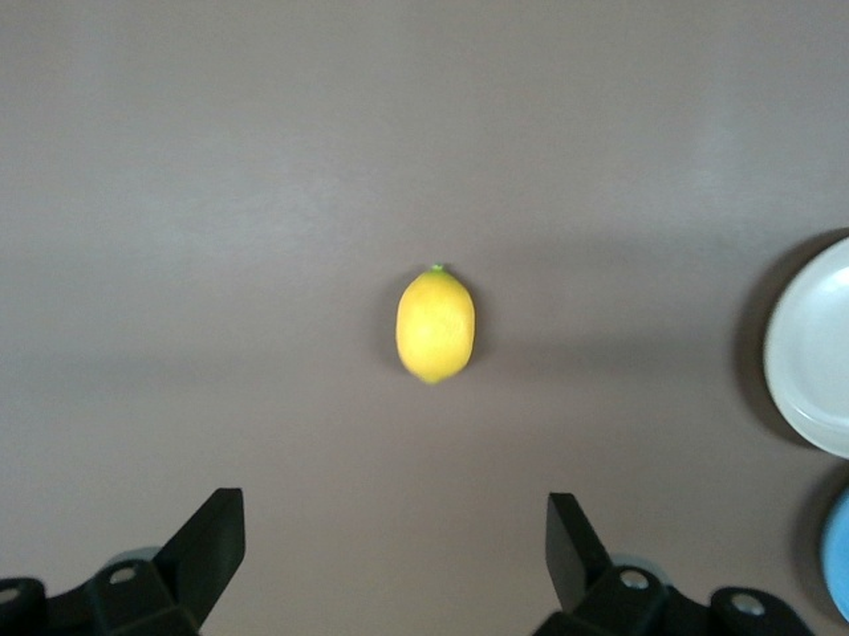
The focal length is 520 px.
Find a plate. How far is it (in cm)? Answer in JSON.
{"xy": [805, 347], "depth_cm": 43.0}
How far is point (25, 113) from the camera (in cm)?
42.2
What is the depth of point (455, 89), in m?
0.413
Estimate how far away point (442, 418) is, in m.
0.460
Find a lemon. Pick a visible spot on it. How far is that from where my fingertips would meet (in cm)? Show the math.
Where the fingertips would meet: pixel (396, 517), depth ≈ 16.4 cm
Lemon: pixel (434, 327), depth ≈ 38.9 cm
Forward = object depth − fingertip depth = 38.9 − 16.4 = 22.5 cm
Right of the fingertips ≈ 1.5 cm
Down from the fingertips ≈ -5.9 cm
Total distance = √(forward² + right² + down²) = √(22.5² + 1.5² + (-5.9)²) = 23.3 cm
